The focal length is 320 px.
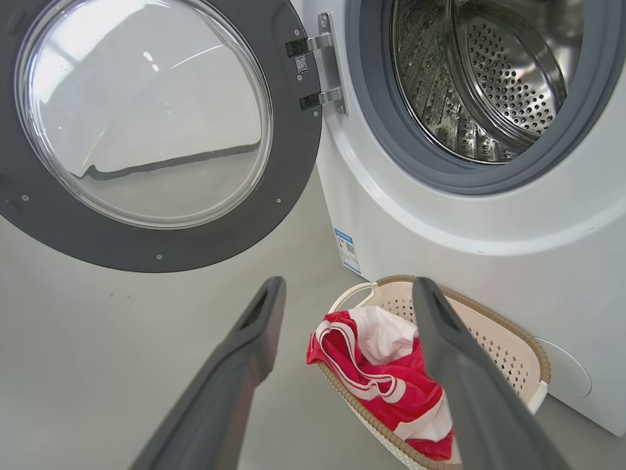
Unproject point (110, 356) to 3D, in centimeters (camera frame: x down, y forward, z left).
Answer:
(30.0, 81.2, 49.8)

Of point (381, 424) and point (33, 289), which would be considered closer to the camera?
point (381, 424)

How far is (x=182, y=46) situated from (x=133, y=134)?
131 millimetres

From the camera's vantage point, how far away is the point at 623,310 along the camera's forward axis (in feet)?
0.99

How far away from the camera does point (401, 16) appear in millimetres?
499

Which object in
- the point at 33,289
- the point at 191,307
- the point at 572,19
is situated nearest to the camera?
the point at 572,19

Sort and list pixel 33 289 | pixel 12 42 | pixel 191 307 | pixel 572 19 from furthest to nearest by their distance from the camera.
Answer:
pixel 33 289 → pixel 191 307 → pixel 572 19 → pixel 12 42

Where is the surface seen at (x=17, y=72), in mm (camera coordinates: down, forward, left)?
(-184, 369, 335)

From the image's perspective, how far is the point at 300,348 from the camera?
2.213 feet

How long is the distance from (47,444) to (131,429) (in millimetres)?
198

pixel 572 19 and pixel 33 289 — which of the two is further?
pixel 33 289

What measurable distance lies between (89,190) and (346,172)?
0.40 metres

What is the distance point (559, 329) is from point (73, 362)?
41.08 inches

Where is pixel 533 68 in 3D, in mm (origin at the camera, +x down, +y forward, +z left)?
(-306, 545, -403)

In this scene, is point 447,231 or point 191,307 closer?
point 447,231

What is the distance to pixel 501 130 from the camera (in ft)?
2.00

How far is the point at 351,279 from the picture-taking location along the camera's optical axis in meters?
0.81

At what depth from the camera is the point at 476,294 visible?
478mm

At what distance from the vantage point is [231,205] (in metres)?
0.54

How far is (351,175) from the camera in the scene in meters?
0.59

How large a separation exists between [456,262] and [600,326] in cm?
19.2

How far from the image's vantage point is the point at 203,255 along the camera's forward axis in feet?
1.86

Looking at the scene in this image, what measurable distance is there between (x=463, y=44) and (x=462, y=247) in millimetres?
434
